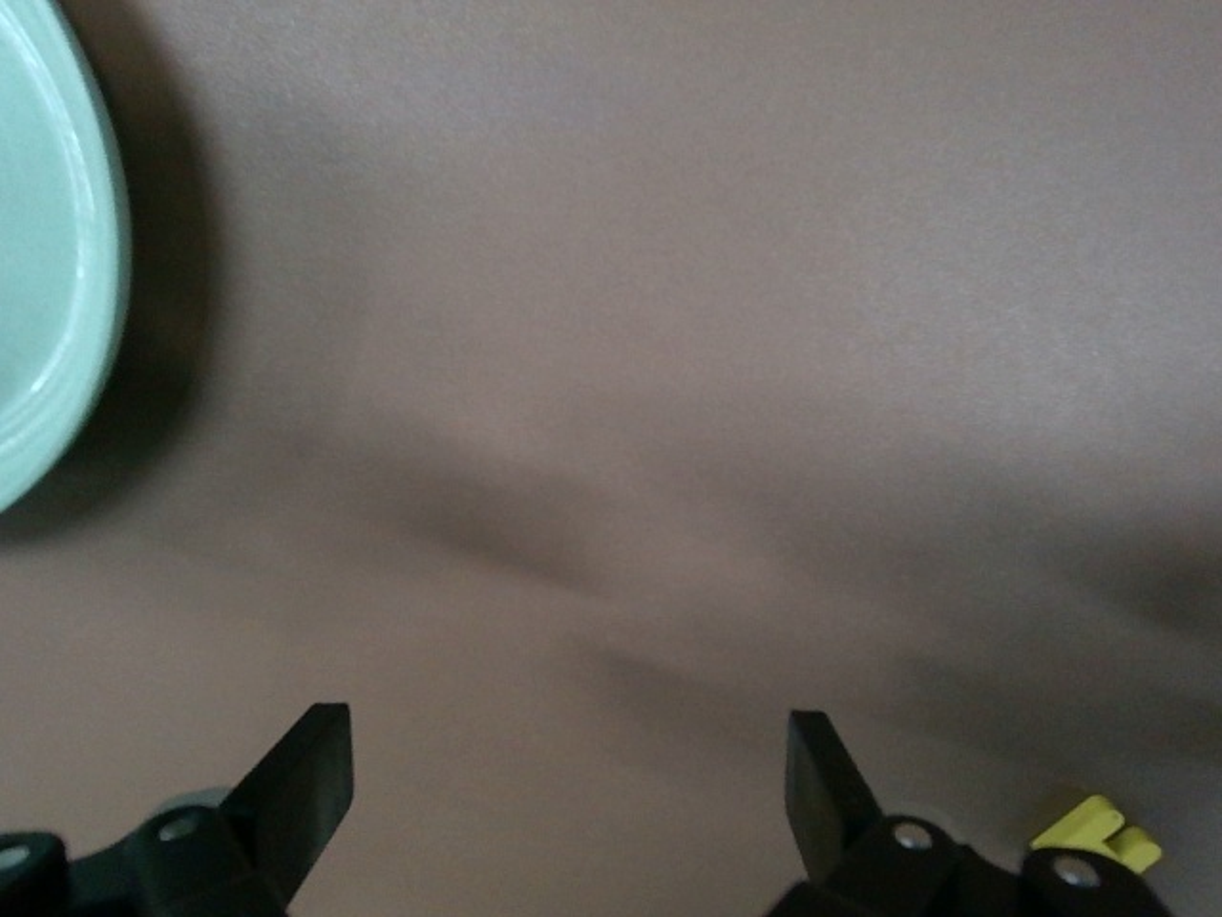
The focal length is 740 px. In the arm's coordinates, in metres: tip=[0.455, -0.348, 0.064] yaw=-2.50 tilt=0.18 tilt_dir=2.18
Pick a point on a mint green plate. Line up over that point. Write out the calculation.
Mint green plate: pixel (48, 287)
Going straight down, the gripper lands at: (585, 604)
Gap right in the image ≈ -0.143 m
Gap up in the image ≈ 0.101 m
Image right, in the arm's axes = (cos(yaw), sin(yaw)) = (cos(-2.50), sin(-2.50)) = (-0.801, -0.598)
Image up, in the arm's axes = (-sin(yaw), cos(yaw)) = (0.598, -0.801)
Move = gap right × image right + gap up × image up = -0.143 × (-0.801, -0.598) + 0.101 × (0.598, -0.801) = (0.175, 0.005) m
Goal = tip + move = (0.455, -0.348) + (0.175, 0.005) = (0.630, -0.343) m
Length of the move = √(0.175² + 0.005²) = 0.175 m
Lined up before the move (within 0.02 m)? 0.175 ≥ 0.02, so no
